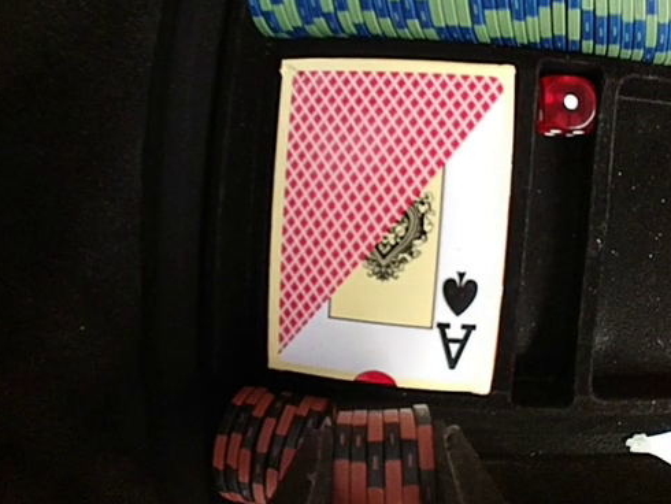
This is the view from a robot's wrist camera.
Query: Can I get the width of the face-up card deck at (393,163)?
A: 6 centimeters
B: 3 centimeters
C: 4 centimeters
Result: A
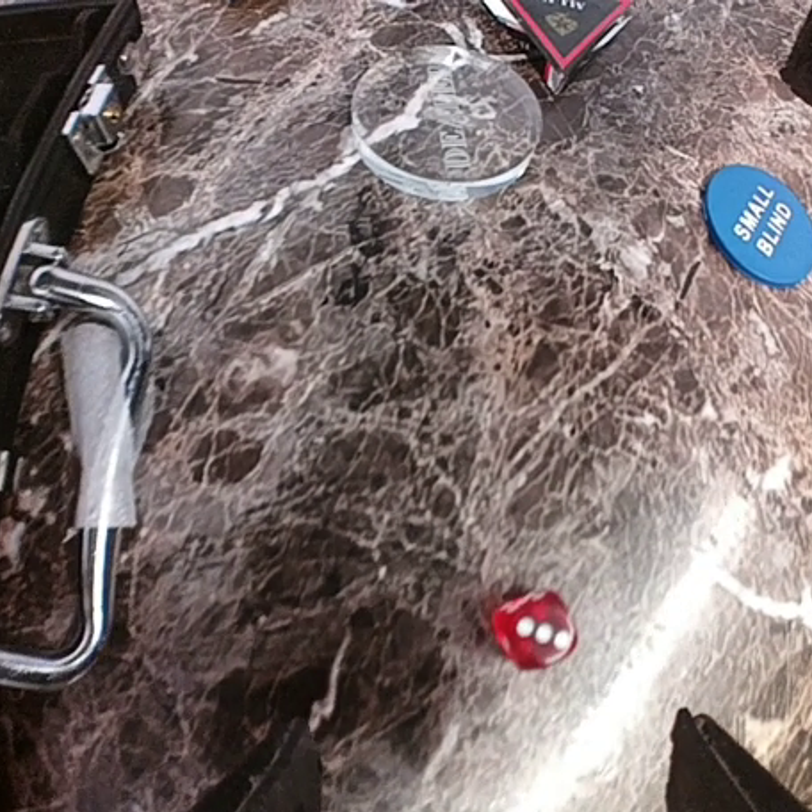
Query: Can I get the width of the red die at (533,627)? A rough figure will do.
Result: 2 centimeters
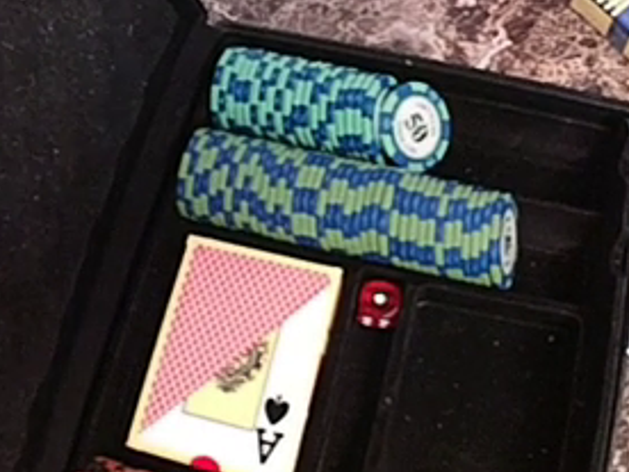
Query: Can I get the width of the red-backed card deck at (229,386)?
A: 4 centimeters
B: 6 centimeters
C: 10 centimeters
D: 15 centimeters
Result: B
